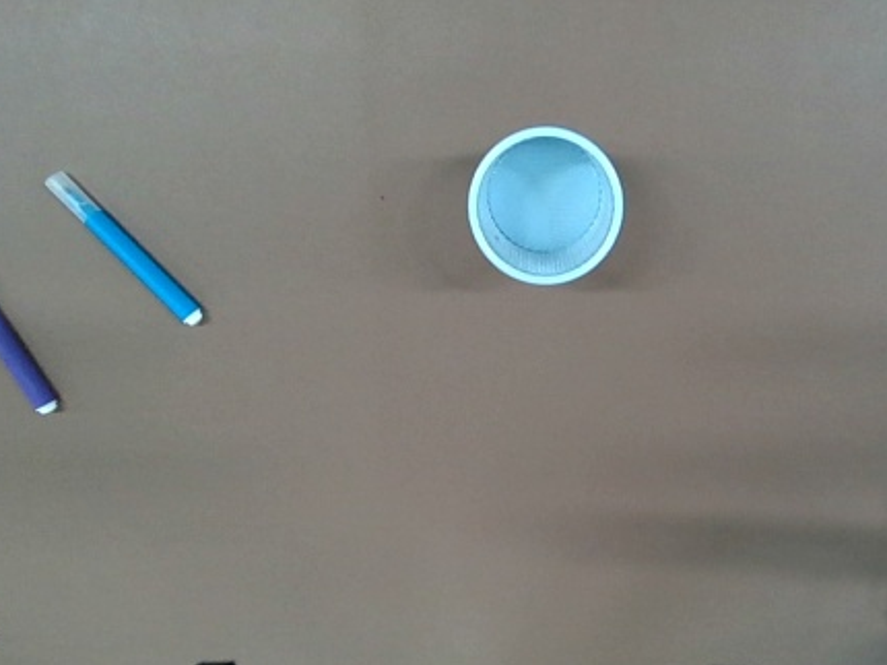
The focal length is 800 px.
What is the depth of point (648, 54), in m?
0.524
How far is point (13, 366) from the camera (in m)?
0.577
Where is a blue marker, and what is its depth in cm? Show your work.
Pixel: (100, 222)
Opposite edges: (53, 176), (197, 321)
Span in the image = √((197 - 53)² + (321 - 176)²) = 204 px
Real span ≈ 13.5 cm
Distance = focal length · real span / span in the image = 800 · 13.5 / 204 = 52.9 cm
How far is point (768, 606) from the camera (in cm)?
65.4
